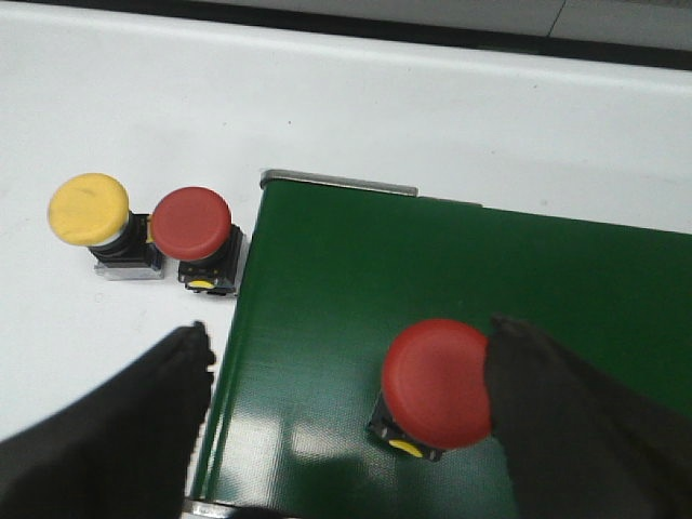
Between the yellow button @ 90,205 and the red button @ 434,381, which is nearer the lens?
Answer: The red button
Tell me the width of the yellow button @ 90,205 in the real world.
Answer: 3.7 centimeters
